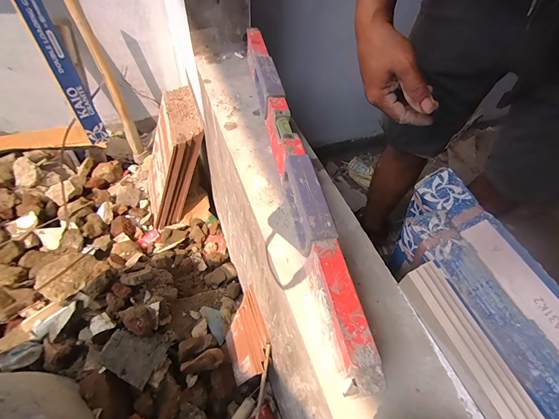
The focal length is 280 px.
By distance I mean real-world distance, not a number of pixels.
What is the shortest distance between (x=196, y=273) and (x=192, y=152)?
35.9 cm

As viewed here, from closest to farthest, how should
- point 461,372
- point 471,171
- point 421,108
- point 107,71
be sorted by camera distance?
point 461,372
point 421,108
point 107,71
point 471,171

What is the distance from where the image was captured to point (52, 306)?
0.69 meters

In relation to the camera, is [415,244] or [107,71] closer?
[415,244]

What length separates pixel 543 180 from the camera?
1.574ft

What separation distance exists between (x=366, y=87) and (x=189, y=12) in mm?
366

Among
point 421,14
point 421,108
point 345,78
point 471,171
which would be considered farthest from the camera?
point 471,171

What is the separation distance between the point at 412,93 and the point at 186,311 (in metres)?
0.67

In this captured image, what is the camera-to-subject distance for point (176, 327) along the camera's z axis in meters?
0.68

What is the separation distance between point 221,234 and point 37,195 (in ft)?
1.90

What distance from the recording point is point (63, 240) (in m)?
0.83

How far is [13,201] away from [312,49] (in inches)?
38.11

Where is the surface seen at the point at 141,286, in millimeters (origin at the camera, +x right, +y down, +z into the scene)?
(-324, 182, 666)

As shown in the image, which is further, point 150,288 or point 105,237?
point 105,237

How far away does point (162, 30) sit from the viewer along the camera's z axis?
3.663ft

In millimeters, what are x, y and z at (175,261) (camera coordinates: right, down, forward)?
(-325, 163, 887)

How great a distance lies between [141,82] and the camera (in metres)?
1.16

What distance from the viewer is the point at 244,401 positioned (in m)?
0.66

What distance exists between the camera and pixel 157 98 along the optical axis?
4.200 feet

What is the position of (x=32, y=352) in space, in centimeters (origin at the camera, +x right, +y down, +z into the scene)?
(-53.3, 30.8, 61.1)

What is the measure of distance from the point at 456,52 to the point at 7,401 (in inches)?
31.97

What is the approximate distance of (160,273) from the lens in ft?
2.37
